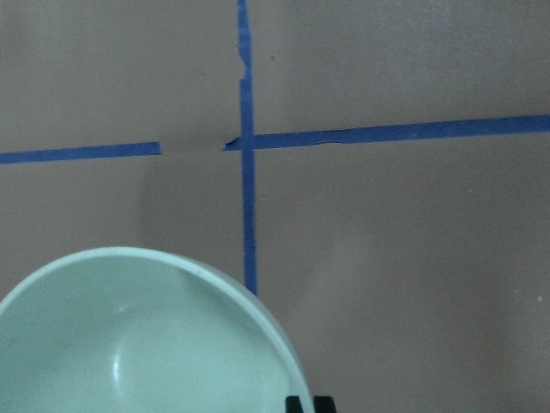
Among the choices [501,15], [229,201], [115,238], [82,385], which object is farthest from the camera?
[115,238]

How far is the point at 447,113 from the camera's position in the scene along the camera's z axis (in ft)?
0.799

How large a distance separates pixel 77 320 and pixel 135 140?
166 millimetres

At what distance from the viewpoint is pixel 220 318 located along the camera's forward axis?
0.187m

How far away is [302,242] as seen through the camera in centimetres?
27.4

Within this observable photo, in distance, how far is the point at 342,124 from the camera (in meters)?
0.263

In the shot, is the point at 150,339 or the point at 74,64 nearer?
the point at 150,339

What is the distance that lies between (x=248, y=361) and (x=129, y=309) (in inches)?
2.47

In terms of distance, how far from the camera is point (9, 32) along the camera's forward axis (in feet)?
1.144

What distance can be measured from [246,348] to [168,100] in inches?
7.88

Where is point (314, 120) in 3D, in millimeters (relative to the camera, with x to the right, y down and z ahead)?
(26, -57, 268)

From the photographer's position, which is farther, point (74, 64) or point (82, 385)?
point (74, 64)

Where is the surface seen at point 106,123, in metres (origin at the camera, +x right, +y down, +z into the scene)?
(-0.137, -0.066, 0.321)

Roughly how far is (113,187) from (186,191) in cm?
6.6

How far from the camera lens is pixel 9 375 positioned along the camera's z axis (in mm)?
177

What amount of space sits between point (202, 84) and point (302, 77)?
0.250 feet

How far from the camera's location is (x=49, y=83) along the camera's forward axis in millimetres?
337

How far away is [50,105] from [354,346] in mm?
312

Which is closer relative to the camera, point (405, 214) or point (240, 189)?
point (405, 214)

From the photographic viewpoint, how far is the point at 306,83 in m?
0.269

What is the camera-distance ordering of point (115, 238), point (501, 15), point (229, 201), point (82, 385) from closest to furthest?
1. point (82, 385)
2. point (501, 15)
3. point (229, 201)
4. point (115, 238)

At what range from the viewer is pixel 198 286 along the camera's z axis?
18.4cm

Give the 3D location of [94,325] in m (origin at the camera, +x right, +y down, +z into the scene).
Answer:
(-0.087, 0.058, 0.191)
